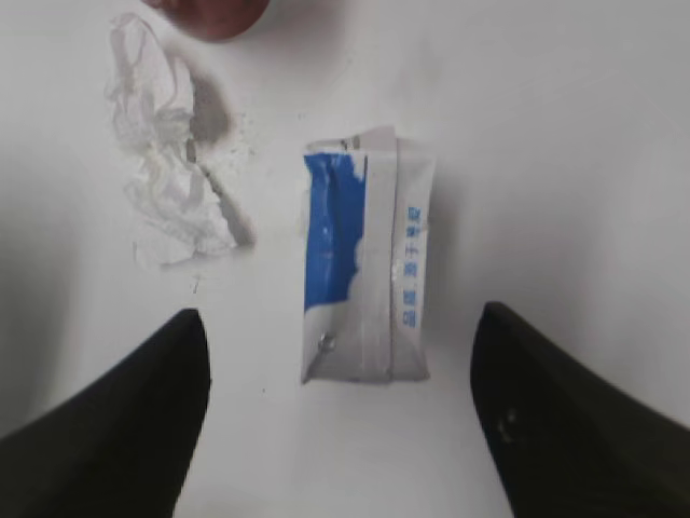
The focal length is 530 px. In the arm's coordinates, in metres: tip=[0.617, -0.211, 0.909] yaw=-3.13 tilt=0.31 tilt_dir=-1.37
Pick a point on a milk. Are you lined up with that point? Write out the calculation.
Milk: at (361, 271)
Where the gripper would land: (345, 323)
Offset right in the picture ≈ 0.004 m
Offset up in the picture ≈ 0.014 m
Picture right, in the arm's axes = (cos(yaw), sin(yaw)) = (cos(-3.13), sin(-3.13)) = (-1.000, -0.012)
Picture up, in the arm's axes = (-sin(yaw), cos(yaw)) = (0.012, -1.000)
Move = offset right × picture right + offset up × picture up = 0.004 × (-1.000, -0.012) + 0.014 × (0.012, -1.000) = (-0.004, -0.014) m
Goal = tip + move = (0.617, -0.211) + (-0.004, -0.014) = (0.613, -0.225) m
Length of the move = √((-0.004)² + (-0.014)²) = 0.015 m
Lined up (within 0.02 m)? 0.015 < 0.02, so yes
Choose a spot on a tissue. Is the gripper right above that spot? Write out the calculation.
Tissue: at (163, 174)
Where the gripper would land: (345, 323)
Offset right in the picture ≈ -0.080 m
Offset up in the picture ≈ 0.040 m
Picture right, in the arm's axes = (cos(yaw), sin(yaw)) = (cos(-3.13), sin(-3.13)) = (-1.000, -0.012)
Picture up, in the arm's axes = (-sin(yaw), cos(yaw)) = (0.012, -1.000)
Move = offset right × picture right + offset up × picture up = -0.080 × (-1.000, -0.012) + 0.040 × (0.012, -1.000) = (0.080, -0.039) m
Goal = tip + move = (0.617, -0.211) + (0.080, -0.039) = (0.697, -0.250) m
Length of the move = √(0.080² + (-0.039)²) = 0.089 m
Lined up (within 0.02 m)? 0.089 ≥ 0.02, so no
